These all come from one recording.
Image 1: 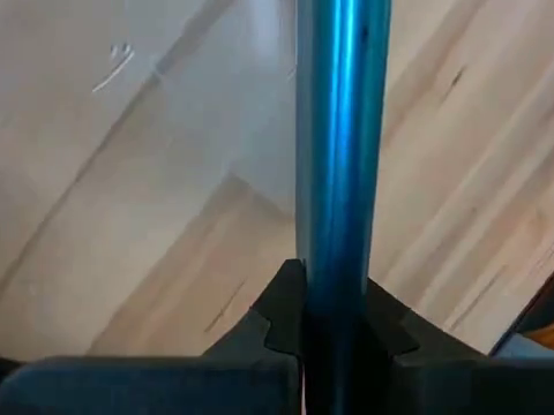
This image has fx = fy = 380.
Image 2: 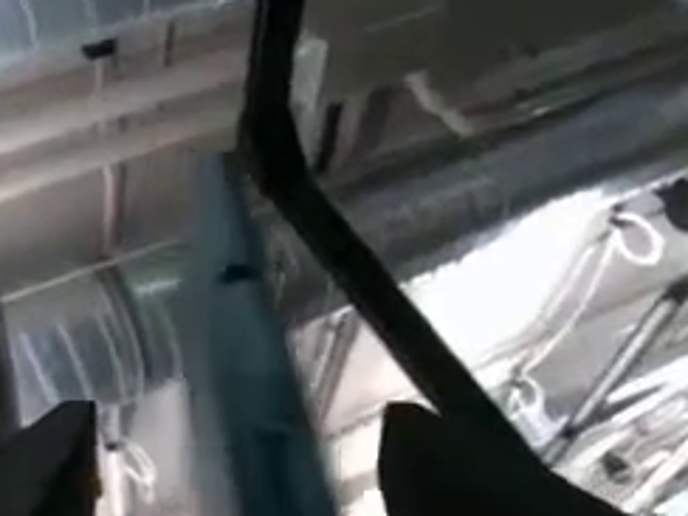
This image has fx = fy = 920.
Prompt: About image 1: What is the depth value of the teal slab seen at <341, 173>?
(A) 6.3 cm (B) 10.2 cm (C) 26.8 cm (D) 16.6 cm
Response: A

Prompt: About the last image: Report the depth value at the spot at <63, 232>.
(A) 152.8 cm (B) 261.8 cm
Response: B

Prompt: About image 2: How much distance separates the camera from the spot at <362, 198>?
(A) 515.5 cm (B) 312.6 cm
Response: B

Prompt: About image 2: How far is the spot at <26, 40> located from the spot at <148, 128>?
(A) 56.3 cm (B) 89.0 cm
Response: B

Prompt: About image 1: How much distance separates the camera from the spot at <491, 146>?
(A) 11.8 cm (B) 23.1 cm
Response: B

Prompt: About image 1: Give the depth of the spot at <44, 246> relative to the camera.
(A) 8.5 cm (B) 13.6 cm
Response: B

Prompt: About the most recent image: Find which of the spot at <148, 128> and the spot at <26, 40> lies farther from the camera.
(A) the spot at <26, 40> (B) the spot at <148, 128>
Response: B

